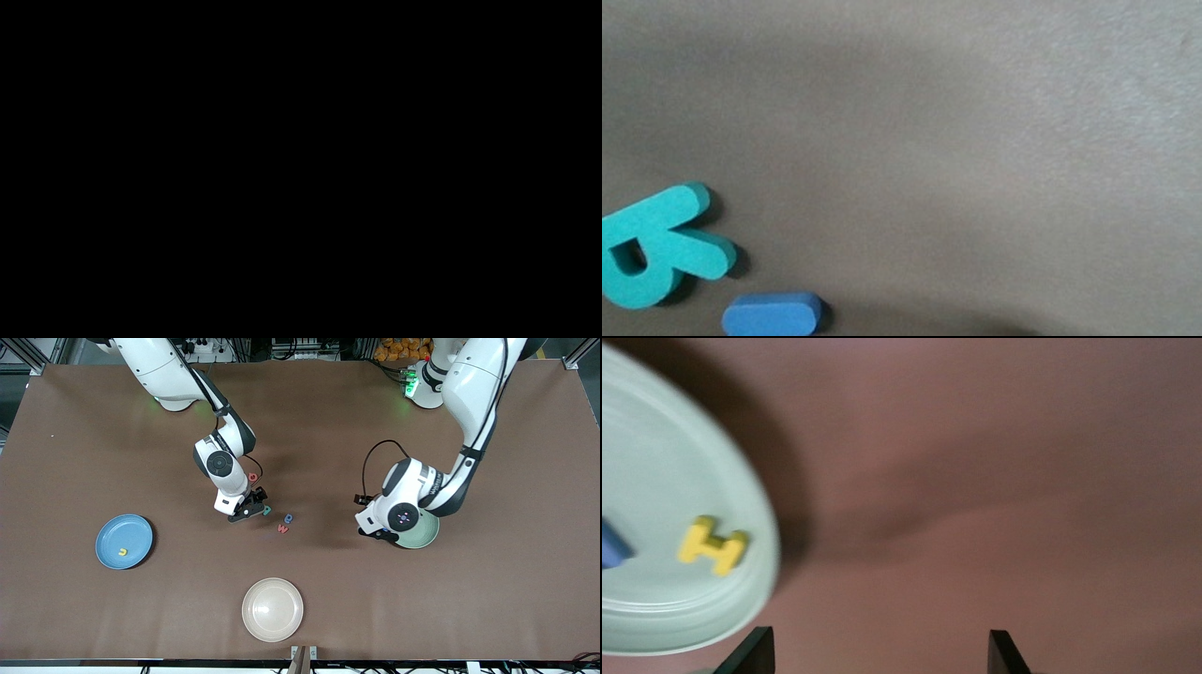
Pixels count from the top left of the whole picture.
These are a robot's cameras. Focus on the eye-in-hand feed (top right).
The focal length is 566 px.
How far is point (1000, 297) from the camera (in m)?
0.14
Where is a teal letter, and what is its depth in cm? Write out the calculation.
Position in the image: (651, 246)
Edge pixels: (636, 202), (675, 288)
Apparent span = √((675 − 636)² + (288 − 202)²) = 94 px
Real span ≈ 2.4 cm
Depth = focal length × real span / apparent span = 566 × 2.4 / 94 = 14.5 cm
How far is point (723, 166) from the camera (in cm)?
14.3
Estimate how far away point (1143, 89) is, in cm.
13.7
